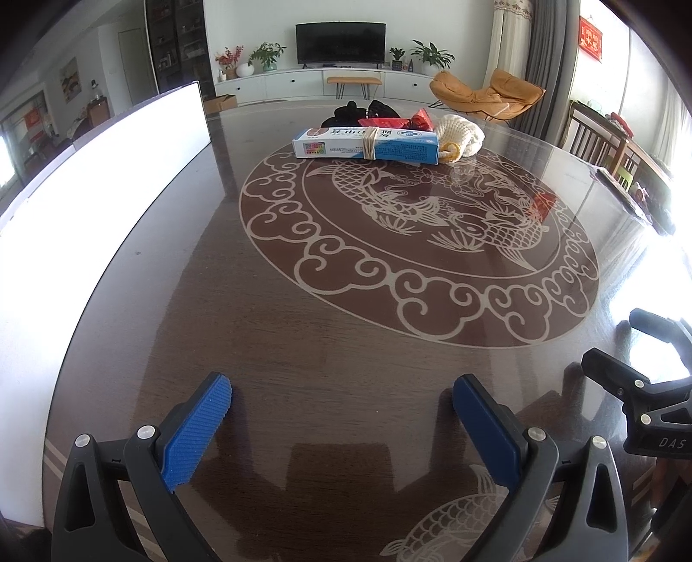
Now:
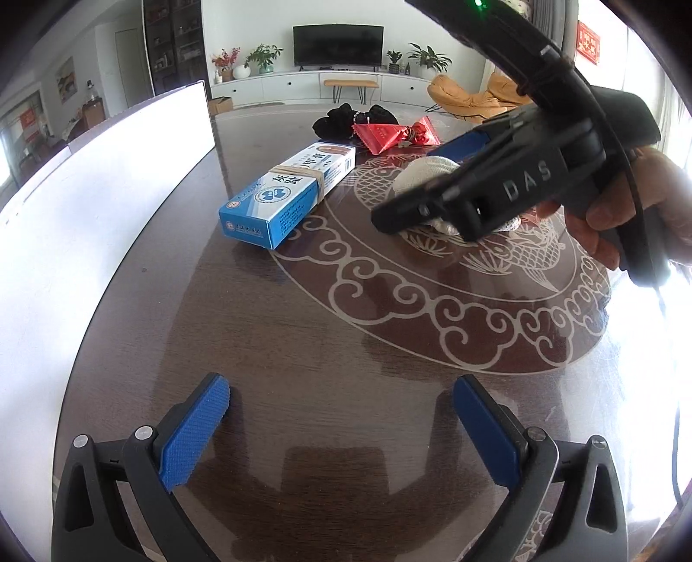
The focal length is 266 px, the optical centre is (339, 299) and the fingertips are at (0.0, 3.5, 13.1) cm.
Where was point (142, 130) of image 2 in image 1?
[140, 128]
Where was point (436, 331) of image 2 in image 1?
[394, 301]
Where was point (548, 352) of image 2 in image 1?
[519, 329]
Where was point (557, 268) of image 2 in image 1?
[536, 248]
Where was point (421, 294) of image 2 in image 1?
[383, 268]
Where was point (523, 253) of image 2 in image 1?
[498, 233]
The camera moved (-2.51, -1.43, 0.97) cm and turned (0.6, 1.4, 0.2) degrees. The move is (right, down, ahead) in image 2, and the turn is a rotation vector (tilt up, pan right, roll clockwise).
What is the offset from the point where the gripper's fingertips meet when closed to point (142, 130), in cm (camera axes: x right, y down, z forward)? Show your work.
Match in image 1: (140, 128)
Lens distortion: too large to triangulate
Depth: about 15.2 cm
Right of the camera: about -17.7 cm
Down from the camera: about -15.2 cm
From the fingertips = (right, down, depth) - fingertips = (-17.7, -15.2, 15.2) - (0.0, 3.5, 13.1) = (-17.7, -18.7, 2.1) cm
Is that point where the fingertips would close? no
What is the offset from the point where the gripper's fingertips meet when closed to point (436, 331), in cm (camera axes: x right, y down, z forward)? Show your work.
Match in image 1: (394, 301)
Lens distortion: too large to triangulate
Depth: about 13.5 cm
Right of the camera: about 5.2 cm
Down from the camera: about 1.7 cm
From the fingertips = (right, down, depth) - fingertips = (5.2, 1.7, 13.5) - (0.0, 3.5, 13.1) = (5.2, -1.8, 0.4) cm
Is that point where the fingertips would close? no
